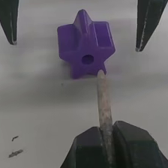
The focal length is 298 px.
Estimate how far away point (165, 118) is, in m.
0.157
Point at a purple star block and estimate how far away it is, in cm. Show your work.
Position in the image: (86, 43)
Endpoints: (78, 12), (92, 76)
Apparent size = √((92 - 78)² + (76 - 12)²) = 66 px
Physical size ≈ 3.9 cm
Depth = focal length × physical size / apparent size = 298 × 3.9 / 66 = 17.6 cm
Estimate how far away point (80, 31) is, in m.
0.167
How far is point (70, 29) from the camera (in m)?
0.179
